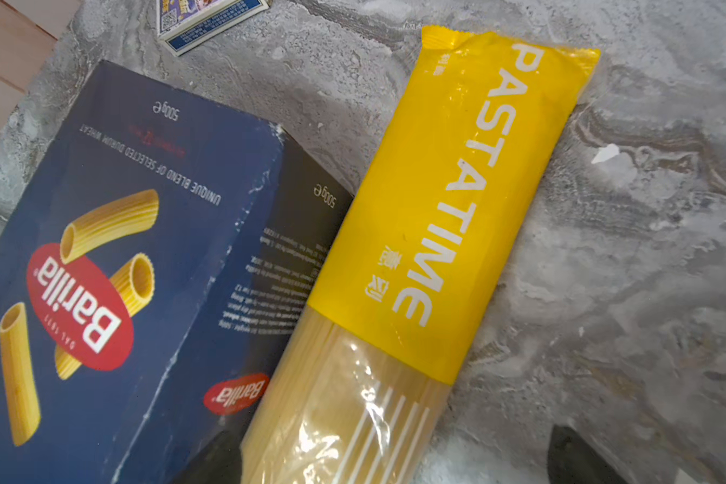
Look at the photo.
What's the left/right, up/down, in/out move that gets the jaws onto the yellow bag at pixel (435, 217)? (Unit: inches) You'd move 0.8 inches to the right, 1.0 inches up and 3.2 inches forward.
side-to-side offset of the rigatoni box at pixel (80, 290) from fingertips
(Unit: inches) Just about 5.1 inches to the left.
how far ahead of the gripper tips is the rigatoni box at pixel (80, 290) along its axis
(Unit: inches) Still 2.8 inches.
